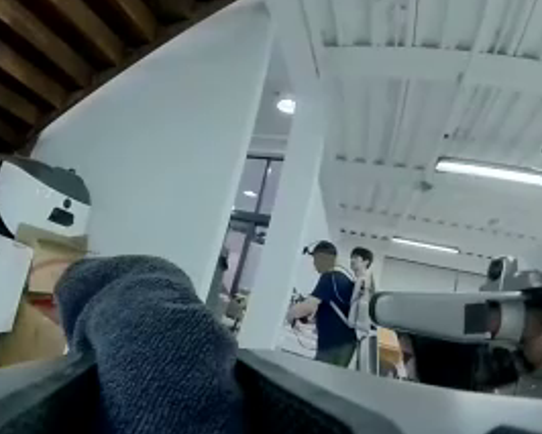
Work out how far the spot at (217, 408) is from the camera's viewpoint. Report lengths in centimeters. Relative to the camera, the spot at (217, 408) sits at a depth of 7.7 centimeters.
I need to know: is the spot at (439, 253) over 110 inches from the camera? Yes.
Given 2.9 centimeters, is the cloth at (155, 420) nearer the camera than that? No.
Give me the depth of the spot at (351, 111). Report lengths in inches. The depth of the spot at (351, 111) is 115.7 inches.
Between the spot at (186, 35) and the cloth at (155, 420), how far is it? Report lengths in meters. The cloth at (155, 420) and the spot at (186, 35) sit about 2.160 meters from each other.
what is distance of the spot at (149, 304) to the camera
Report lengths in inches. In camera coordinates, the spot at (149, 304) has a depth of 3.4 inches.
